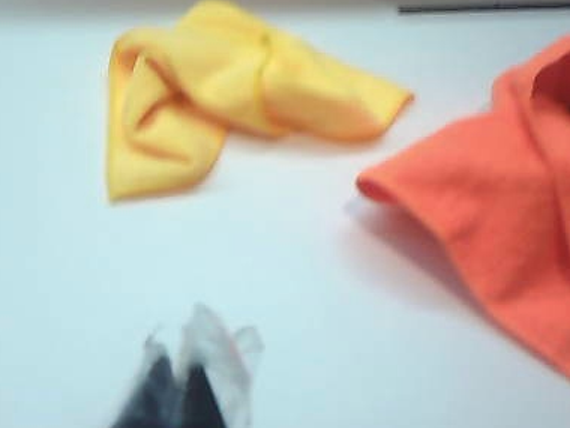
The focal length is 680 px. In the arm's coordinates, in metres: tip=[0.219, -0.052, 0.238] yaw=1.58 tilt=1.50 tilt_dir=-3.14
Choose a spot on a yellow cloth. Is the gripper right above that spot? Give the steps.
Yellow cloth: pixel (215, 74)
Spot straight below the gripper: below the image
Error right in the image: about -0.001 m
Error up in the image: about 0.374 m
Image right, in the arm's axes = (cos(yaw), sin(yaw)) = (cos(1.58), sin(1.58)) = (-0.009, 1.000)
Image up, in the arm's axes = (-sin(yaw), cos(yaw)) = (-1.000, -0.009)
Move = error right * image right + error up * image up = -0.001 * (-0.009, 1.000) + 0.374 * (-1.000, -0.009) = (-0.374, -0.004) m
Goal = tip + move = (0.219, -0.052) + (-0.374, -0.004) = (-0.155, -0.056) m
Length of the move = sqrt((-0.374)^2 + (-0.004)^2) = 0.374 m
Lined up (within 0.02 m)? 0.374 >= 0.02, so no
